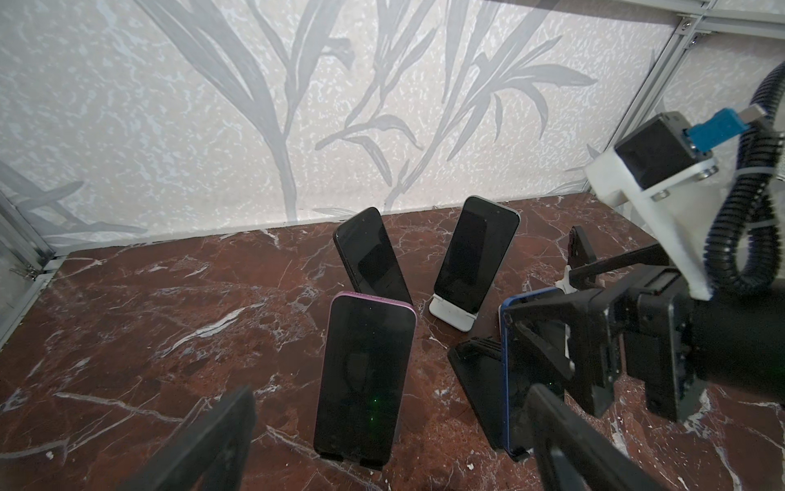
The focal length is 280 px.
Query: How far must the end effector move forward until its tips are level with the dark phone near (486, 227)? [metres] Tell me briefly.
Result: Estimated 0.260 metres.
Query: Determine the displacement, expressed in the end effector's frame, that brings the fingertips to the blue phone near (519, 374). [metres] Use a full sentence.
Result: Move the gripper 0.121 metres to the right, 0.130 metres down and 0.116 metres forward.
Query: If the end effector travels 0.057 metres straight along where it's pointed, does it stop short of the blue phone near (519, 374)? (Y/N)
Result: Y
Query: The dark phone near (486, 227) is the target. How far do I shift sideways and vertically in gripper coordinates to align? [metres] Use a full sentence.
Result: It's 0.123 metres to the right and 0.053 metres down in the gripper's frame.
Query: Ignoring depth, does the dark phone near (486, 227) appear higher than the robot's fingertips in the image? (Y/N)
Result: Y.
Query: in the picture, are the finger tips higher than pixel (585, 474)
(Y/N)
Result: Y.
